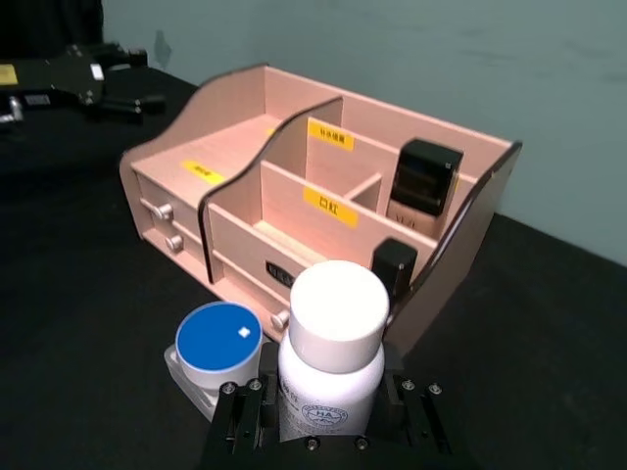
(1) In the real world, how wide is the blue lid at (218, 337)? [metres]
Solution: ~0.052 m
(2) If I drew a straight line from the blue lid at (218, 337) to the white-capped bottle at (331, 361), how long would it be? [metres]
Solution: ~0.135 m
